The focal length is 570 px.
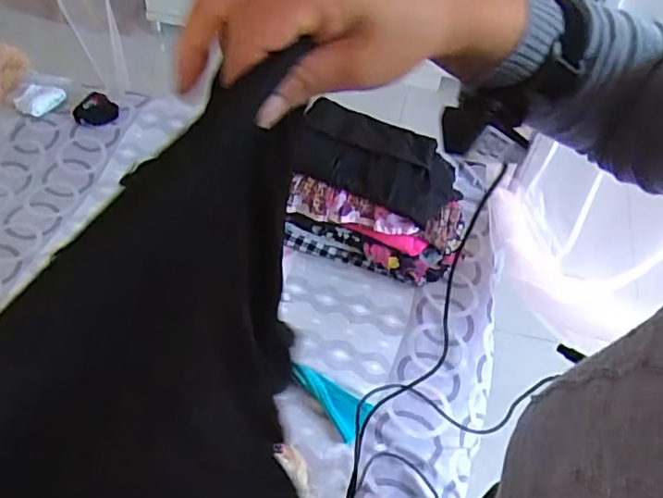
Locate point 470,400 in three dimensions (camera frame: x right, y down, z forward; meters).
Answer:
(0.221, 0.240, 0.908)

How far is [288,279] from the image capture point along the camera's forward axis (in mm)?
1026

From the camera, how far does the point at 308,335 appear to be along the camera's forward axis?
3.161ft

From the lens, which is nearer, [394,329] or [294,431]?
[294,431]

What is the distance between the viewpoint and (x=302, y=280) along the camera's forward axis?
3.377 feet

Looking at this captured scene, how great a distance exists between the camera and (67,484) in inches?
19.48

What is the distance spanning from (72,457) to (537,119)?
0.458 m

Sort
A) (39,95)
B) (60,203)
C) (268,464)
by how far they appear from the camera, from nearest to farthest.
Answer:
1. (268,464)
2. (60,203)
3. (39,95)

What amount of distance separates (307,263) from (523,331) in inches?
15.90

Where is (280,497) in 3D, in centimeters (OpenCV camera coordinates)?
(-5.1, 25.0, 57.5)

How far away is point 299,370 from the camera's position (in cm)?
90.2

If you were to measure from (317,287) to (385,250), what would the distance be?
140mm

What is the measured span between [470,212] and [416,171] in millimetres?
159

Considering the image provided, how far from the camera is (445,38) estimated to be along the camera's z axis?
28.1 cm

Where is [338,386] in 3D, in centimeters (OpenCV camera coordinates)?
(1.2, 21.6, 89.8)

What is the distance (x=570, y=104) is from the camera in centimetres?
35.1

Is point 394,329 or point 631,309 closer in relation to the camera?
point 631,309

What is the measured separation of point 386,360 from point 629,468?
0.754 metres

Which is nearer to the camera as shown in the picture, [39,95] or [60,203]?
[60,203]

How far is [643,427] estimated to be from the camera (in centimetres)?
19.7

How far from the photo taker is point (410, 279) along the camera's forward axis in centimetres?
100.2

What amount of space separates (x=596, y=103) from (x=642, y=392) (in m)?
0.211

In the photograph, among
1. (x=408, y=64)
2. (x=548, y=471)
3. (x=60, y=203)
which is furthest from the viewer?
(x=60, y=203)
